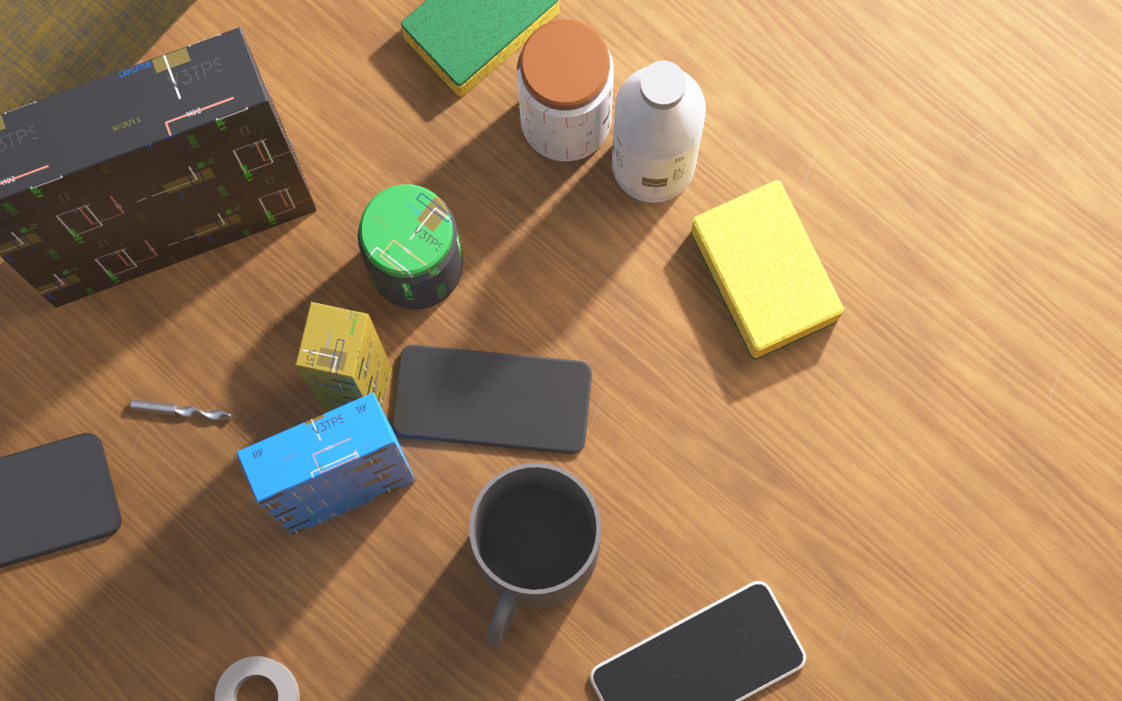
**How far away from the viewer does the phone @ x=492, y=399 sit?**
It's about 1.66 m away.

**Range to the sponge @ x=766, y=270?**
The depth is 1.64 m.

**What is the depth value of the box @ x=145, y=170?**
The depth is 1.46 m.

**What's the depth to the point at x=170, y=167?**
Looks like 1.48 m.

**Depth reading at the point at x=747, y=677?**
That's 1.62 m.

